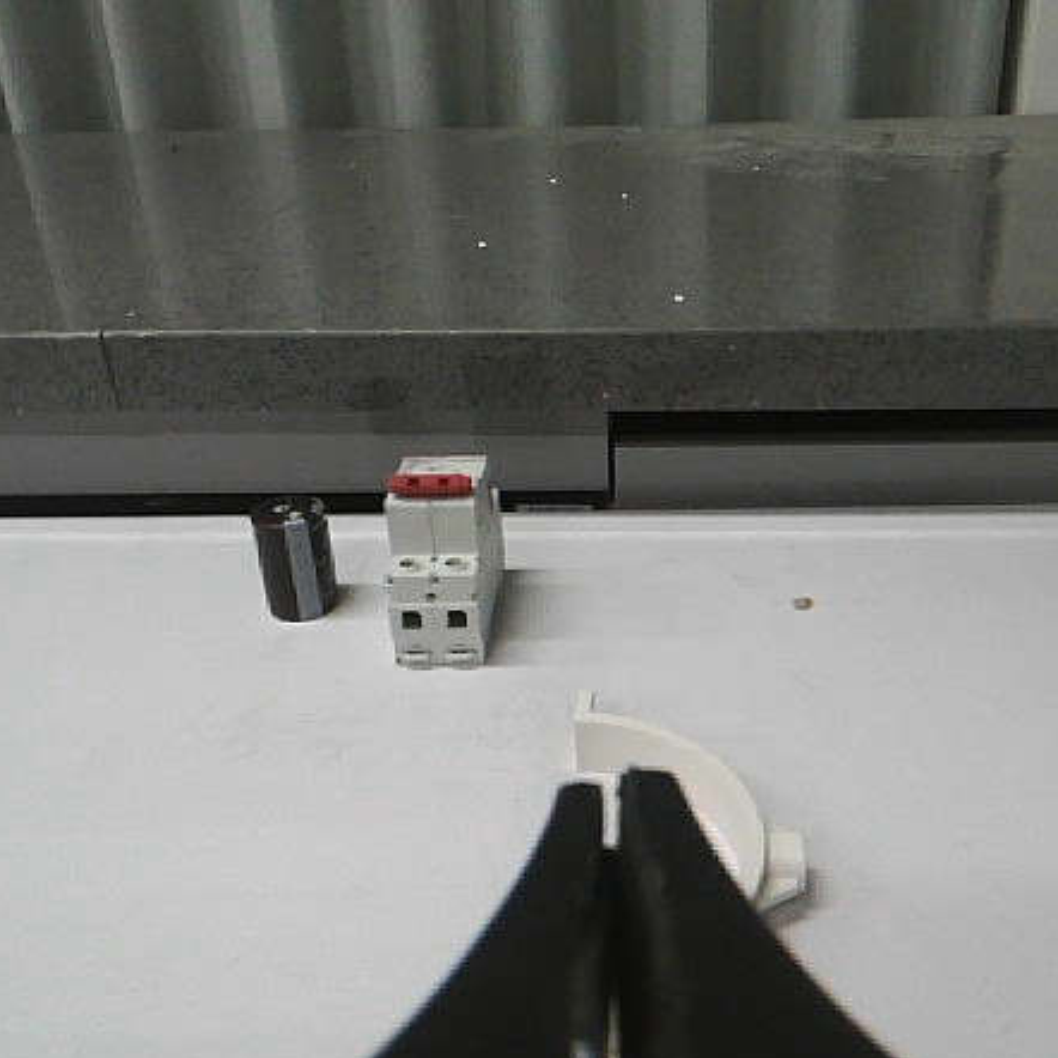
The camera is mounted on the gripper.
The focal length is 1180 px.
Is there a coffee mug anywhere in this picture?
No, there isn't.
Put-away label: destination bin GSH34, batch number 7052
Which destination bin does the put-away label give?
The label gives destination bin GSH34.
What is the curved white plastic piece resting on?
It is resting on a flat white surface.
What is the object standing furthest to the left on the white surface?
It is a small dark cylinder with a pale stripe down its side, which looks like a capacitor.
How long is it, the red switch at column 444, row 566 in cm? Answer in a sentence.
Lengthwise, the red switch at column 444, row 566 comes in at around 8.3 centimeters.
